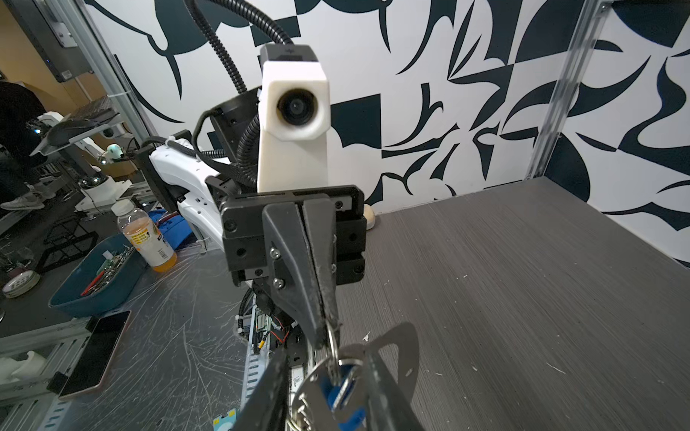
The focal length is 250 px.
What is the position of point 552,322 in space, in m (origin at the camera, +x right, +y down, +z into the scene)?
(0.360, 0.175, 0.466)

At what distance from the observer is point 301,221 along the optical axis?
14.7 cm

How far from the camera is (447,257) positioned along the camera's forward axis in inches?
23.46

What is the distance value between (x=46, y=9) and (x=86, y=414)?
0.719 m

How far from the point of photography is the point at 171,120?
0.557 m

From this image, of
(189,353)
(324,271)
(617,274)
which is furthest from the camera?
(617,274)

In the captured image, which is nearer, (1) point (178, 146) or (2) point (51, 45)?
(1) point (178, 146)

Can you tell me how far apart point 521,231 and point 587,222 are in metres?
0.149

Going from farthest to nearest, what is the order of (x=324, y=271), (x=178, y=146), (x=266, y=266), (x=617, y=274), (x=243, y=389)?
(x=617, y=274), (x=243, y=389), (x=178, y=146), (x=266, y=266), (x=324, y=271)

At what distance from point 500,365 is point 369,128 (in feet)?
1.747

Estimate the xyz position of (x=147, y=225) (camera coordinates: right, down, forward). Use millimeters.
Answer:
(-496, 22, 597)

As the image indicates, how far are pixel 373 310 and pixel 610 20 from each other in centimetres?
77.1

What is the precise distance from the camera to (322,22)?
51.5cm

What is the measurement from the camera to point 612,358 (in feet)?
1.375

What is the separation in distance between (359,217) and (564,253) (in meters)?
0.600

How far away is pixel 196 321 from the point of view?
0.530 meters

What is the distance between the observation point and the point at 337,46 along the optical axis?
0.544 meters

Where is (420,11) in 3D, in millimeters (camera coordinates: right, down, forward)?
(154, -398, 541)

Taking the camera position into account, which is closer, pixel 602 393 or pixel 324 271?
pixel 324 271

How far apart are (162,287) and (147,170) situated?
34.3 cm

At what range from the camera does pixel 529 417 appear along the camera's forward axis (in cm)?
37.3

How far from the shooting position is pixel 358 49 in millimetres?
556

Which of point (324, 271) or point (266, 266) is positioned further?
point (266, 266)
